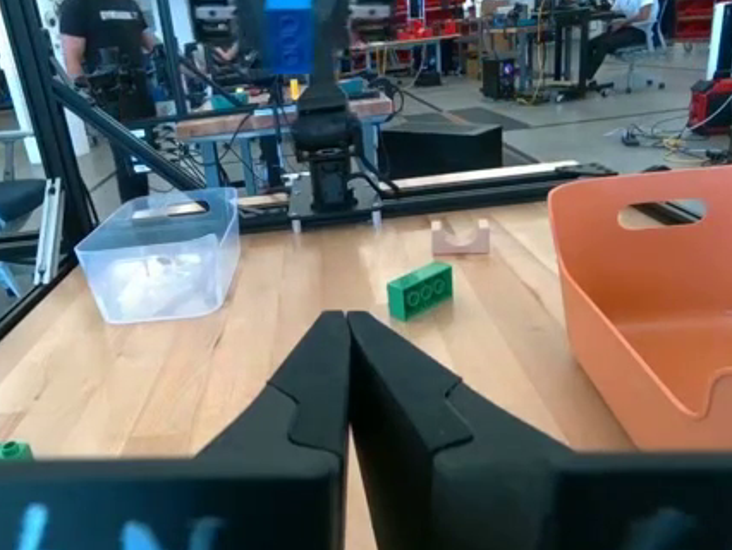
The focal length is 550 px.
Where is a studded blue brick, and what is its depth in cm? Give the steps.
Location: (291, 24)
Endpoints: (265, 33), (313, 33)
Size in the image = 313 - 265 = 48 px
Physical size ≈ 4.3 cm
Depth = focal length * physical size / size in the image = 550 * 4.3 / 48 = 49.3 cm
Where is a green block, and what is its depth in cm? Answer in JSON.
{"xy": [421, 289], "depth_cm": 48.7}
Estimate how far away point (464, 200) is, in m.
0.74
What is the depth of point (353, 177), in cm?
79.0
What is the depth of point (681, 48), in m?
5.05
